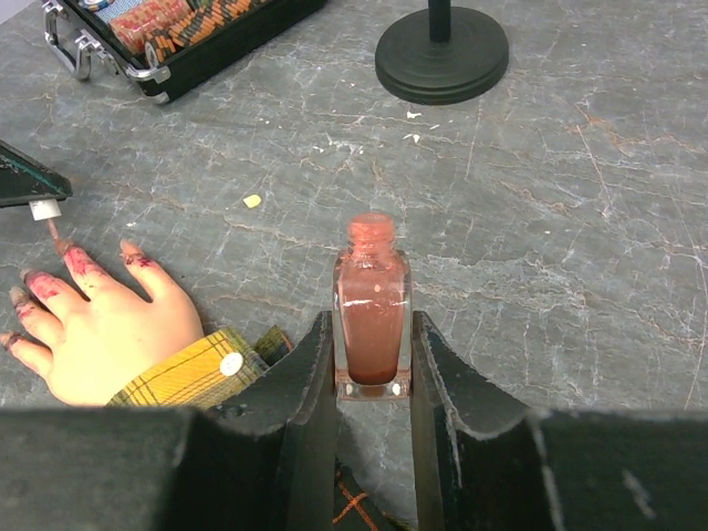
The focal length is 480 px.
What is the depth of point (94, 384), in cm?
25.2
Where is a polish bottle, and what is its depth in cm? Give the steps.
Pixel: (372, 312)
Opposite edges: (372, 212), (372, 399)
Size in pixels = 399 - 212 = 187 px
Physical size: about 4.9 cm
Depth = focal length * physical size / size in pixels = 480 * 4.9 / 187 = 12.6 cm
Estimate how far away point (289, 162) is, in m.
0.365
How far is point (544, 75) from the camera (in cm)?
37.6
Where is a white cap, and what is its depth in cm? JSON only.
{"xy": [47, 210], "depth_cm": 32.9}
